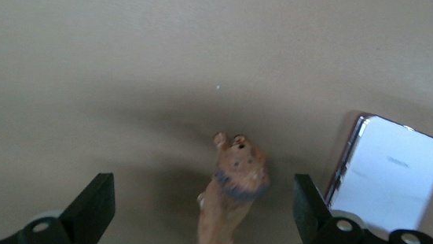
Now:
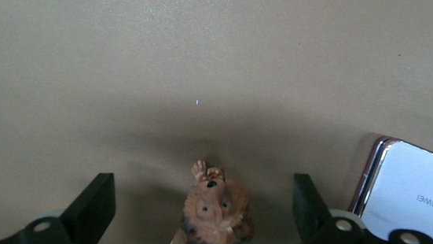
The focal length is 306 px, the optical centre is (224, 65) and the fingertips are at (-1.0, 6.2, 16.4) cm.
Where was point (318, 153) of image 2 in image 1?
[312, 126]
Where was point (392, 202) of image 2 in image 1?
[369, 162]
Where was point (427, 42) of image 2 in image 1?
[400, 38]
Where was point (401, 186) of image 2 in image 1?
[376, 150]
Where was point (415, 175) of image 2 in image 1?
[386, 142]
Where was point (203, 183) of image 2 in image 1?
[233, 147]
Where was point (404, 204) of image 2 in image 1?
[378, 163]
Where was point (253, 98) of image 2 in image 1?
[262, 84]
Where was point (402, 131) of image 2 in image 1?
[378, 108]
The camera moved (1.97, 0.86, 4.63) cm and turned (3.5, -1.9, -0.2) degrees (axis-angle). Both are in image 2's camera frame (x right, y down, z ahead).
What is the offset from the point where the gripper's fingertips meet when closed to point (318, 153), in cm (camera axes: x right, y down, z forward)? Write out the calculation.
Match in image 1: (312, 126)
Lens distortion: small
With the camera's turn undone = (312, 126) rotated by (-3.5, 1.9, 0.2) degrees = (324, 147)
Disparity in x = 324 - 318 = 6 px, too small to triangulate
Estimated depth: about 19.5 cm
Right of the camera = (x - centre x) * depth / focal length = (318 - 224) * 19.5 / 306 = 6.0 cm
Down from the camera = (y - centre y) * depth / focal length = (153 - 65) * 19.5 / 306 = 5.6 cm
From the fingertips = (right, down, depth) - fingertips = (6.0, 5.6, 19.5) - (-1.0, 6.2, 16.4) = (7.0, -0.6, 3.1) cm
Between the fingers? no
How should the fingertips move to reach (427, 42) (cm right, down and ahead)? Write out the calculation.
Match in image 1: (400, 38)
Lens distortion: small, but there's too little parallax to triangulate reliably
Estimated depth: about 19.6 cm
Right of the camera: about 13.2 cm
Down from the camera: about -1.5 cm
From the fingertips = (right, down, depth) - fingertips = (13.2, -1.5, 19.6) - (-1.0, 6.2, 16.4) = (14.2, -7.7, 3.2) cm
Between the fingers? no
